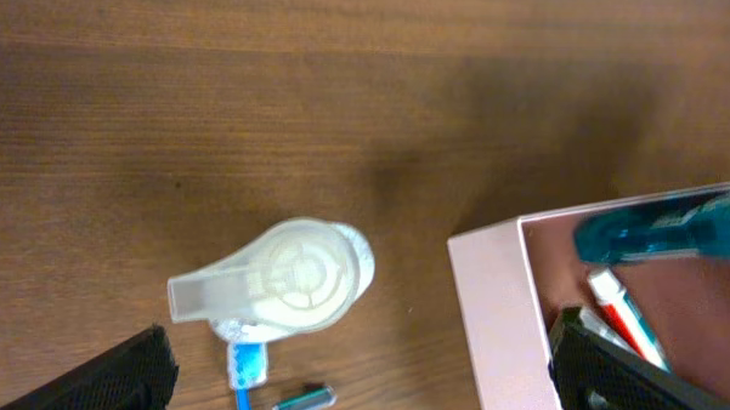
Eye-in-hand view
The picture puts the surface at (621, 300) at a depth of 31.2 centimetres.
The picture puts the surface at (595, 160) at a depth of 36.7 centimetres.
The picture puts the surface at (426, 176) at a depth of 32.5 centimetres.
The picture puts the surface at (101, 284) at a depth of 25.6 centimetres.
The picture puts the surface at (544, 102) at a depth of 36.9 centimetres.
